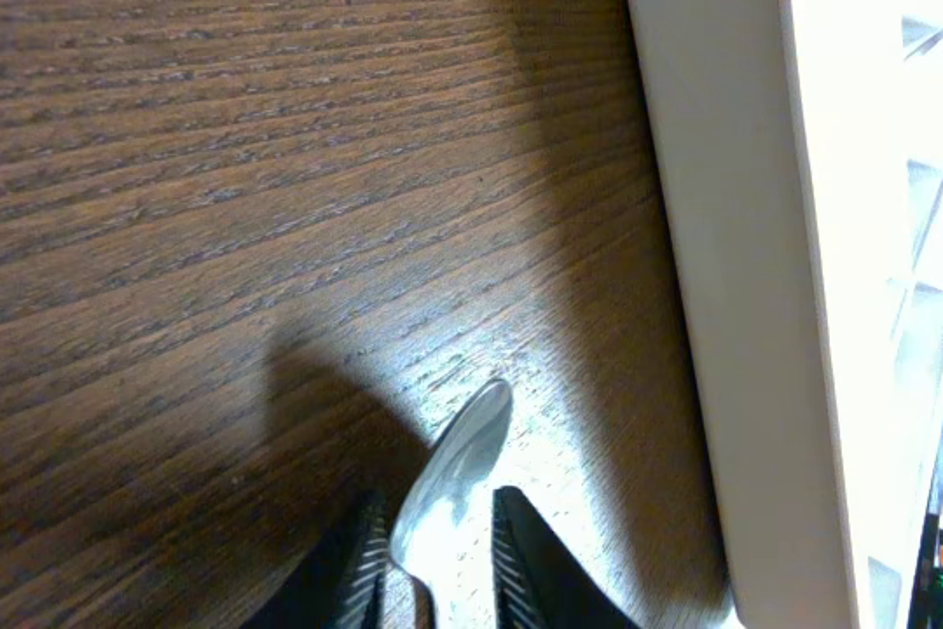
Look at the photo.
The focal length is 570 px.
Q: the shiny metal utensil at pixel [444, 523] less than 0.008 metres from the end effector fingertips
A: No.
